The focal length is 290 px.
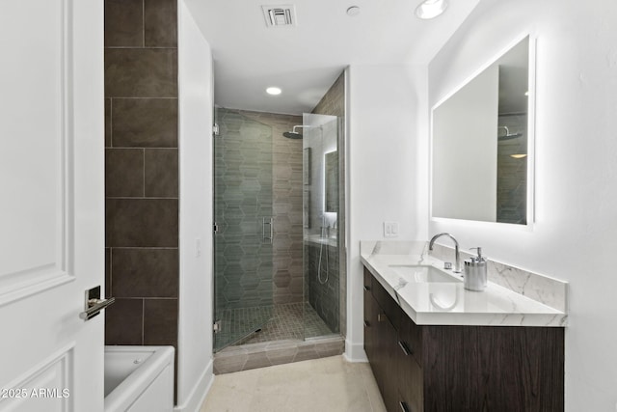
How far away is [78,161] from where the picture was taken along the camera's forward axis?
73 centimetres

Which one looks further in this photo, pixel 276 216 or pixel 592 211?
pixel 276 216

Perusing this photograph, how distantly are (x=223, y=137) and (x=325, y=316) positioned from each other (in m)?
1.96

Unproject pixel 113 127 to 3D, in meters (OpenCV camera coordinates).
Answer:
(-1.07, -0.43, 1.61)

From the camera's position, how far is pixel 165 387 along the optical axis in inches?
56.4

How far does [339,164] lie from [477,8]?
1.38m

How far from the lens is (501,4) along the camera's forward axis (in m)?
1.49

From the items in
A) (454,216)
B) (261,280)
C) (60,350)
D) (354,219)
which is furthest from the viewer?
(261,280)

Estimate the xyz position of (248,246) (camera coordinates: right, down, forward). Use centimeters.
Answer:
(-62, 41, 300)

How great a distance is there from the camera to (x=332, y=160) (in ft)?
8.73

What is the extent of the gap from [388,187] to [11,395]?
2283 mm

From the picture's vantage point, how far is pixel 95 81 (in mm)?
814

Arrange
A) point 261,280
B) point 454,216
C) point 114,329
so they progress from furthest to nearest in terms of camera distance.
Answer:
point 261,280, point 454,216, point 114,329

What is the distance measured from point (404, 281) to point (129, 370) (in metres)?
1.46

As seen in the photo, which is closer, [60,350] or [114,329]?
[60,350]

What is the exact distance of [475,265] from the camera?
143 centimetres

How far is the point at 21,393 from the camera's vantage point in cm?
57

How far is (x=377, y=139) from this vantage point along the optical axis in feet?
7.93

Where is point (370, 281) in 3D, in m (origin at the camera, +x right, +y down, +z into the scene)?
(0.45, 0.55, 2.14)

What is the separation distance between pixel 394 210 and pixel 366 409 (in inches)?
55.3

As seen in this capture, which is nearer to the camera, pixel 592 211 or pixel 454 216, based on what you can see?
pixel 592 211

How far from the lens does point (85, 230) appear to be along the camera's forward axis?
0.76 metres

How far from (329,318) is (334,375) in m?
0.60
